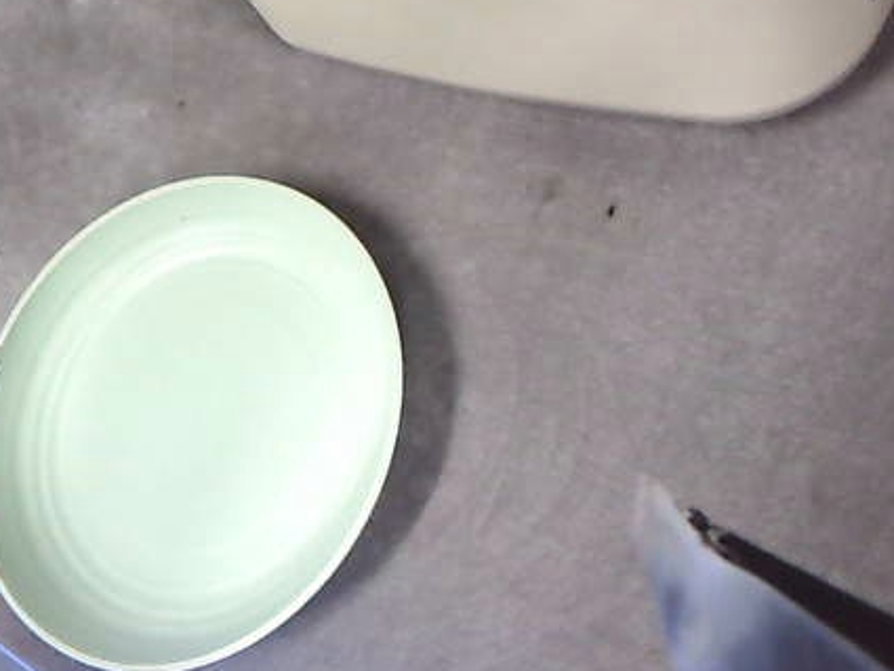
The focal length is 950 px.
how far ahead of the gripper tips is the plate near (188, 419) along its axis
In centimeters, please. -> 23.9cm
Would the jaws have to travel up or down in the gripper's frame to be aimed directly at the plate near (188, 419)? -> Down
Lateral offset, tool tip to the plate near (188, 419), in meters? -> Left: 0.056m
